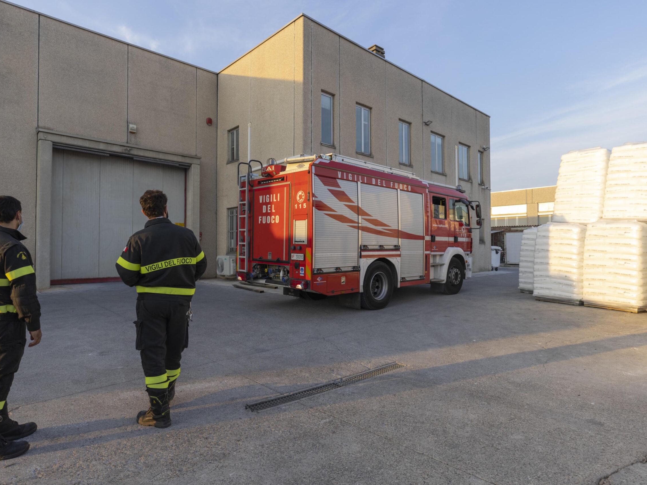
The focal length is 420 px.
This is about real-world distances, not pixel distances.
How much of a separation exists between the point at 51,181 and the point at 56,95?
248 cm

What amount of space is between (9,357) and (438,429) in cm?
316

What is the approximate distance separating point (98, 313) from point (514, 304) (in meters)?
8.99

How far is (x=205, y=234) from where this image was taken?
15112 mm

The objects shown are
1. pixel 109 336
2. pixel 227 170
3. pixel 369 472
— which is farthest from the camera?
pixel 227 170

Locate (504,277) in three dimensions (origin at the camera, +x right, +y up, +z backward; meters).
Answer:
(7.36, -1.44, -16.98)

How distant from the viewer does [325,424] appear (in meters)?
3.35

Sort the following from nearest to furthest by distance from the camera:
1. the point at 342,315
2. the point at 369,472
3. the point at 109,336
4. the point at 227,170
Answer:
the point at 369,472
the point at 109,336
the point at 342,315
the point at 227,170

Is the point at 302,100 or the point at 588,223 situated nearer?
the point at 588,223

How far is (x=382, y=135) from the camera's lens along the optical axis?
48.5ft

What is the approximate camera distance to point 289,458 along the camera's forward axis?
2809 mm

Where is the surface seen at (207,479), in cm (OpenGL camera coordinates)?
(-71, -145, -254)

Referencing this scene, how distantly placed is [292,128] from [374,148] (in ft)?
11.3

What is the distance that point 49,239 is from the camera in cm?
1151

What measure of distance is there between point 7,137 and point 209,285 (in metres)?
6.71

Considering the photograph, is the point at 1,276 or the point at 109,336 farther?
the point at 109,336

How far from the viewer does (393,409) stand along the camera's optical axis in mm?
3654

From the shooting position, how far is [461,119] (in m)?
19.1

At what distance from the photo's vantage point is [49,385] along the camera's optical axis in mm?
4153

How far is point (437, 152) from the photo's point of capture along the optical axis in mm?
17917

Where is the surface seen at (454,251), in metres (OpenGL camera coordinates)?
(3.50, -0.23, -11.10)

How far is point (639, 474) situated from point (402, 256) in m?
6.83

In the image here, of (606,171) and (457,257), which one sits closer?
(606,171)
